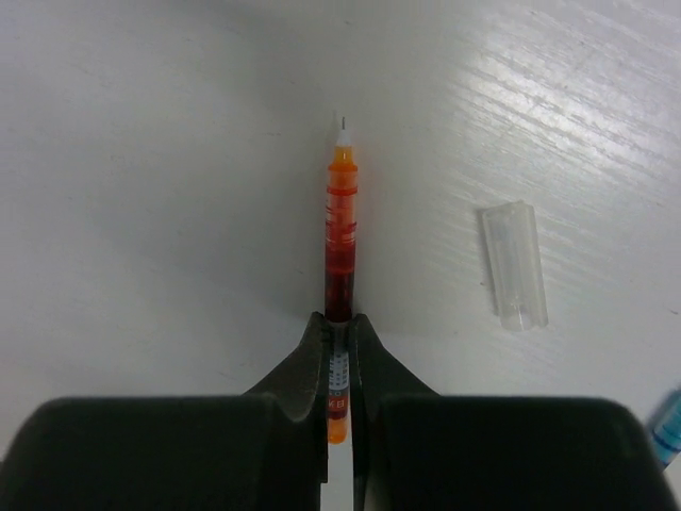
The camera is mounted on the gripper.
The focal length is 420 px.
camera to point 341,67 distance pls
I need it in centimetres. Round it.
12

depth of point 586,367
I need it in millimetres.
145

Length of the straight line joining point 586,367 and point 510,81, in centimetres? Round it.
10

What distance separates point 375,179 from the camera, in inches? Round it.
5

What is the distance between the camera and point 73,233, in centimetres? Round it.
15

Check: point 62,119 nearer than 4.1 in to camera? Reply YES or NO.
NO

